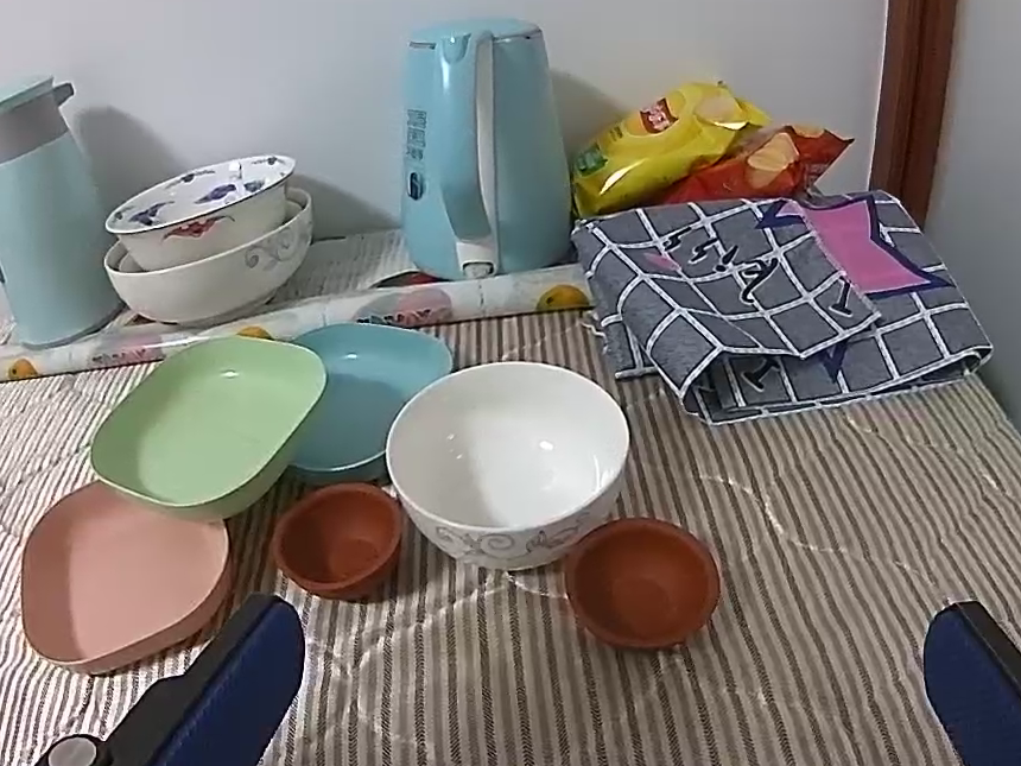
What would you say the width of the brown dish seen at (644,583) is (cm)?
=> 7.1 centimetres.
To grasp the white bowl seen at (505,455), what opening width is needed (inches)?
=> 4.7 inches.
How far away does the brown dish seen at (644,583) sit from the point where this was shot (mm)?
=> 347 millimetres.
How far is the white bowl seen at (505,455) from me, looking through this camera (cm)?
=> 40.6 centimetres.
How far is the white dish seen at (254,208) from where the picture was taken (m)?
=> 0.514 metres.
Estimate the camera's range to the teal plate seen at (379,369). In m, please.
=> 0.491 metres.
